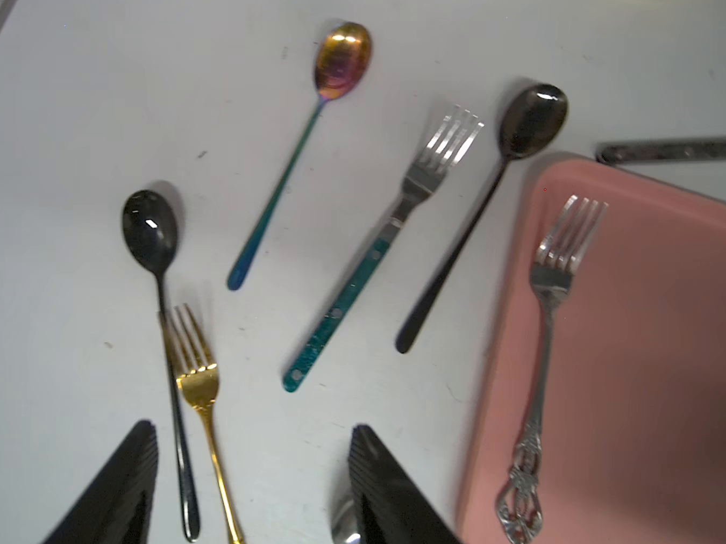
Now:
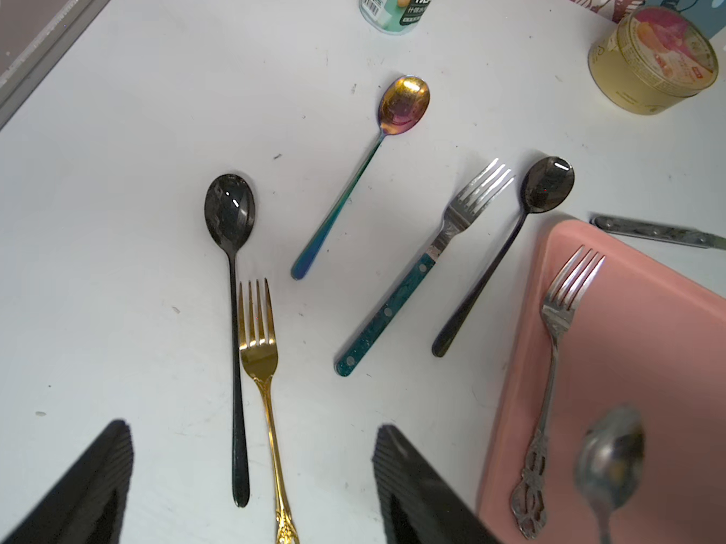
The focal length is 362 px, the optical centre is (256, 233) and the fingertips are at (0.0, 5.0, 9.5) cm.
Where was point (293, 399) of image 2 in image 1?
[239, 422]
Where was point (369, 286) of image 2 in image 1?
[315, 284]
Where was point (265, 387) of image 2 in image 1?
[207, 414]
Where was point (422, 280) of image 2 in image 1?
[375, 269]
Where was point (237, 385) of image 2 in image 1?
[178, 416]
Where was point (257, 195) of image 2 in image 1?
[180, 205]
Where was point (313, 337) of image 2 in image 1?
[257, 351]
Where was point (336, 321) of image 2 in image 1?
[281, 330]
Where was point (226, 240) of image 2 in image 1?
[149, 263]
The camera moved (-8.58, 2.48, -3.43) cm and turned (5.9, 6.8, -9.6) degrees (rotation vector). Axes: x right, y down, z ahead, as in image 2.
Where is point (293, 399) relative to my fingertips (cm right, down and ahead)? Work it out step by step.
Same point in image 1: (239, 422)
Lens distortion: small
Corrected for the turn = (239, 422) rotated by (-5.9, -6.8, 9.6) degrees = (156, 467)
Parallax in x = 156 - 293 = -137 px
Pixels from centre = 156 - 256 = -100 px
Depth = (focal length · move right - pixels from centre · move ahead) / parallax = (362 · (-8.58) - (-100) · (-3.43)) / (-137) = (-3105.96 - 343) / (-137) = -3448.96 / (-137) = 25.2 cm
Right of the camera ≈ 2.6 cm
Down from the camera ≈ 10.8 cm
From the fingertips = (right, down, depth) - fingertips = (2.6, 10.8, 25.2) - (0.0, 5.0, 9.5) = (2.6, 5.8, 15.7) cm
Is that point where the fingertips would close? no
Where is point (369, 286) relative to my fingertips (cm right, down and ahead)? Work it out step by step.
Same point in image 1: (315, 284)
Lens distortion: small
Corrected for the turn = (315, 284) rotated by (-5.9, -6.8, 9.6) degrees = (260, 328)
Parallax in x = 260 - 369 = -109 px
Pixels from centre = 260 - 256 = 4 px
Depth = (focal length · move right - pixels from centre · move ahead) / parallax = (362 · (-8.58) - 4 · (-3.43)) / (-109) = (-3105.96 - (-13.72)) / (-109) = -3092.24 / (-109) = 28.4 cm
Right of the camera ≈ 8.8 cm
Down from the camera ≈ 3.9 cm
From the fingertips = (right, down, depth) - fingertips = (8.8, 3.9, 28.4) - (0.0, 5.0, 9.5) = (8.8, -1.1, 18.9) cm
Is that point where the fingertips would close? no
